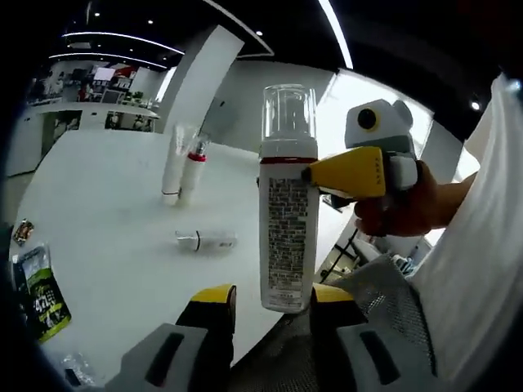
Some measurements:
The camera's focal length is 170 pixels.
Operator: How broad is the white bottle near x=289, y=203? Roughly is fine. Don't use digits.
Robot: Three centimetres.
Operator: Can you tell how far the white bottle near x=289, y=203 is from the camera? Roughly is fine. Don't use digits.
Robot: Seven centimetres.
